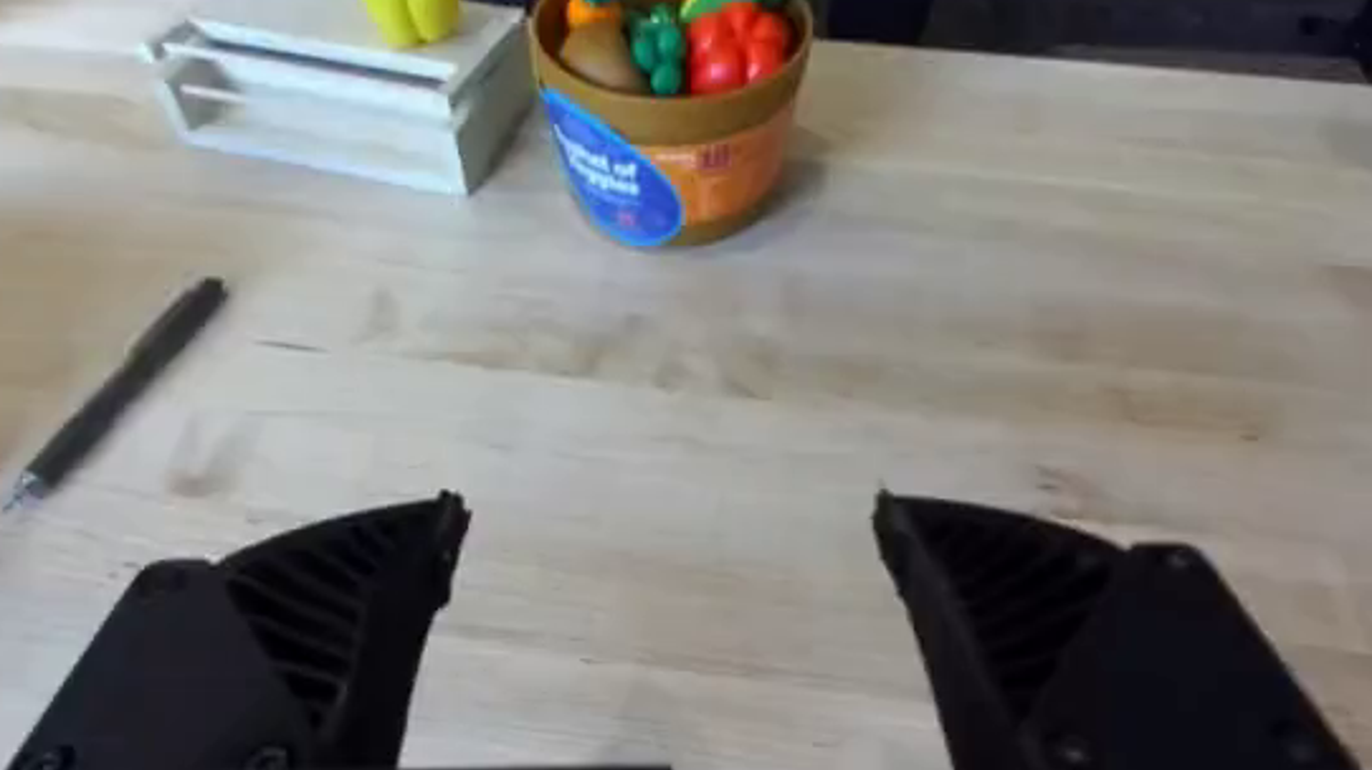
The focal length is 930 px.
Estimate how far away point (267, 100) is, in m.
0.53
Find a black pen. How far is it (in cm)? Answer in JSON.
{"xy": [191, 310], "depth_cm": 45.8}
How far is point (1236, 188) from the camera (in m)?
0.53
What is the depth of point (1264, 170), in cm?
53.4
